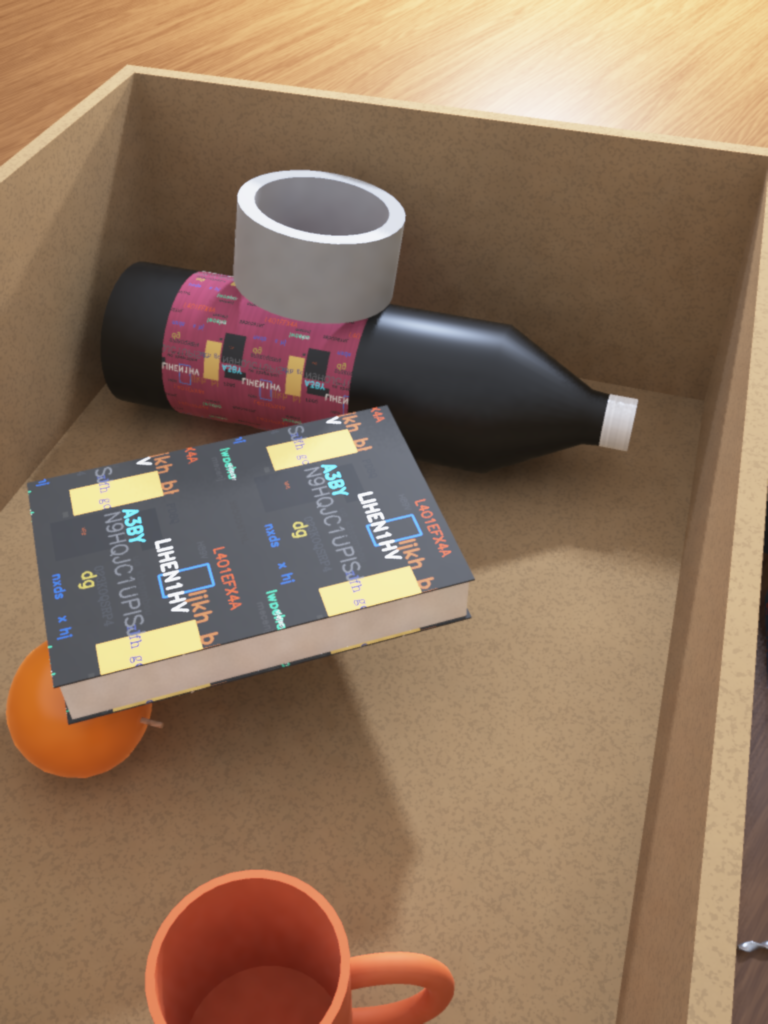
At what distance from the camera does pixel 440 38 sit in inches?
45.53

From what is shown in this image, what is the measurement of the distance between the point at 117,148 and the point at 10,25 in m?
0.663

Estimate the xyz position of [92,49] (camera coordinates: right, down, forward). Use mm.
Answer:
(-311, -493, 1129)

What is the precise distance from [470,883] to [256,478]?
7.97 inches

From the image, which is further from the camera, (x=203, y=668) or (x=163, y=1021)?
(x=203, y=668)

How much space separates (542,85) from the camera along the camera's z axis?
41.95 inches

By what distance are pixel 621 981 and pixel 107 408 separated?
0.454 meters

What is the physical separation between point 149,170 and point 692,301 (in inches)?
14.16

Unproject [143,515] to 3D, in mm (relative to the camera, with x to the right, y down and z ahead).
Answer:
(-108, 2, 476)

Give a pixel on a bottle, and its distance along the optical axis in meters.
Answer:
[333, 369], 0.594 meters

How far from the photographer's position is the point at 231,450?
50.6 centimetres

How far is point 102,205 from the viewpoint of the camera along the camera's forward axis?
650 millimetres

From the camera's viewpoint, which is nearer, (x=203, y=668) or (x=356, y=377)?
(x=203, y=668)

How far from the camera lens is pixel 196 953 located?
386 mm

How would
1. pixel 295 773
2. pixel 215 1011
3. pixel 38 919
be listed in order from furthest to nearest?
pixel 295 773
pixel 38 919
pixel 215 1011

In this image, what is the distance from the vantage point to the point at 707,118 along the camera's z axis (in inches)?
39.80

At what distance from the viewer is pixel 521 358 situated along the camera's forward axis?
58.6 centimetres

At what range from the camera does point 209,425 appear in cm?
67.0

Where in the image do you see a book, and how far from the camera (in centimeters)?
(238, 560), 45.7 centimeters
